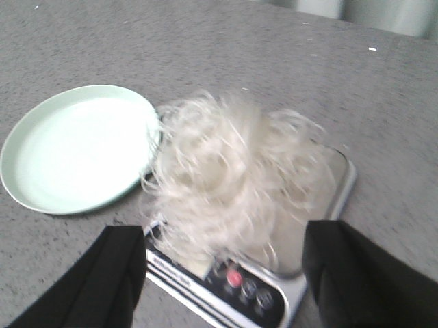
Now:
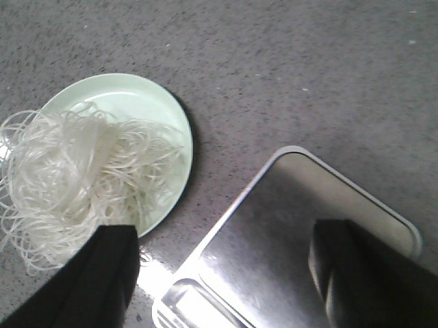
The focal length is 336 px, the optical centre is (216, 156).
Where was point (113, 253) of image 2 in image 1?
on the gripper
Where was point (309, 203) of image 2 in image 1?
hidden
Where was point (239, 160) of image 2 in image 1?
hidden
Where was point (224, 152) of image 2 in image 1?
hidden
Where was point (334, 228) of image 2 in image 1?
on the gripper
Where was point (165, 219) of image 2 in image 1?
[136, 189]
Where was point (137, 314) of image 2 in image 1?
hidden
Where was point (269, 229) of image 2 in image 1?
hidden
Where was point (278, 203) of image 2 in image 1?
hidden
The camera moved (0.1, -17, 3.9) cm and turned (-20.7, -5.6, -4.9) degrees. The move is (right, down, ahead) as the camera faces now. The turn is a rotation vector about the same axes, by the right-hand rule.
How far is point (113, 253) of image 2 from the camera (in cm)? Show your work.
Match in image 1: it moves with the camera, so can't triangulate
Depth ≈ 8.9 cm
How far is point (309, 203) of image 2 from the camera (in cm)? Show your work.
Match in image 1: hidden, so can't triangulate
Depth ≈ 28.6 cm
